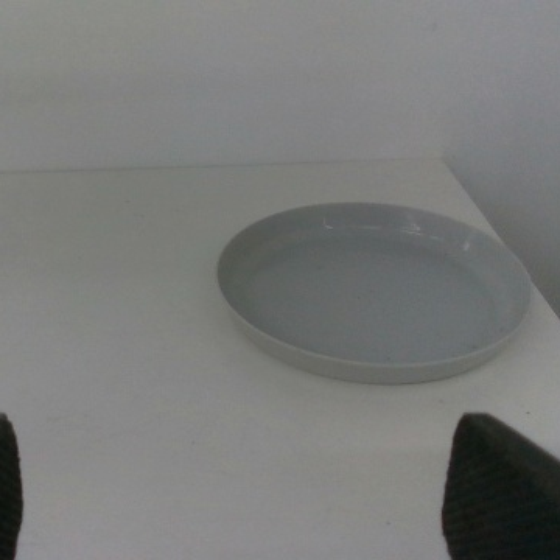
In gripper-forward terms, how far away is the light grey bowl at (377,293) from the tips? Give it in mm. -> 307 mm.
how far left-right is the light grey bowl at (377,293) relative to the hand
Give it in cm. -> Right: 10.4 cm.
